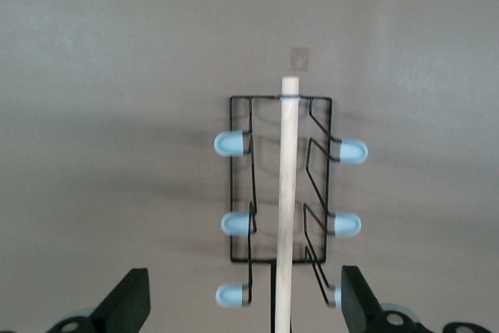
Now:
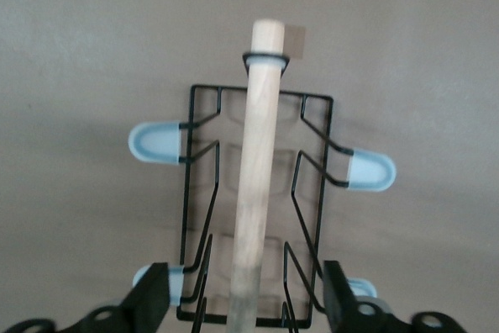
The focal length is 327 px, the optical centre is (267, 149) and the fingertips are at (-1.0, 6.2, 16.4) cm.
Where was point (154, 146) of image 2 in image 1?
[228, 148]
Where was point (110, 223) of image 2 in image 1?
[179, 198]
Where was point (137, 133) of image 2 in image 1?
[217, 140]
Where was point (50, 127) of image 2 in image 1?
[132, 133]
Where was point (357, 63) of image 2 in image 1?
[348, 71]
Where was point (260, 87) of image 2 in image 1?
[288, 114]
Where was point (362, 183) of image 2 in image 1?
[348, 159]
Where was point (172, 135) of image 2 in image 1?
[238, 141]
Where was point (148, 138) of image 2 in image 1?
[224, 143]
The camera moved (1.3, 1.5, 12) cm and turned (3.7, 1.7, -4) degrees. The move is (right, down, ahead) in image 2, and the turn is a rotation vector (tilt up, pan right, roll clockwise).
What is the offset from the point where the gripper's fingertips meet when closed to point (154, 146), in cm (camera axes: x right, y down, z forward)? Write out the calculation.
In image 1: (228, 148)
Lens distortion: small
With the camera's turn undone = (228, 148) rotated by (-3.7, -1.7, 4) degrees = (217, 166)
Disparity in x = 217 − 154 = 63 px
Pixels from centre = 217 − 267 = -50 px
Depth = (focal length × move right − pixels from centre × move ahead) / disparity = (327 × 1.3 − (-50) × 12) / 63 = (425.1 − (-600)) / 63 = 1025.1 / 63 = 16.3 cm
Right of the camera = (x − centre x) × depth / focal length = (154 − 267) × 16.3 / 327 = -5.6 cm
Down from the camera = (y − centre y) × depth / focal length = (146 − 149) × 16.3 / 327 = -0.1 cm
Offset = (right, down, depth) − fingertips = (-5.6, -0.1, 16.3) − (-1.0, 6.2, 16.4) = (-4.6, -6.3, -0.1) cm
Would closing now pinch that exact spot? no
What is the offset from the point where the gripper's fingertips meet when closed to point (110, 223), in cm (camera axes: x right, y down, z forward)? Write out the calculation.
In image 1: (179, 198)
Lens distortion: small
With the camera's turn undone = (179, 198) rotated by (-3.7, -1.7, 4) degrees = (163, 214)
Disparity in x = 163 − 110 = 53 px
Pixels from centre = 163 − 267 = -104 px
Depth = (focal length × move right − pixels from centre × move ahead) / disparity = (327 × 1.3 − (-104) × 12) / 53 = (425.1 − (-1248)) / 53 = 1673.1 / 53 = 31.6 cm
Right of the camera ≈ -15.4 cm
Down from the camera ≈ 7.2 cm
Offset = (right, down, depth) − fingertips = (-15.4, 7.2, 31.6) − (-1.0, 6.2, 16.4) = (-14.4, 1.0, 15.2) cm
Would closing now pinch that exact spot? no
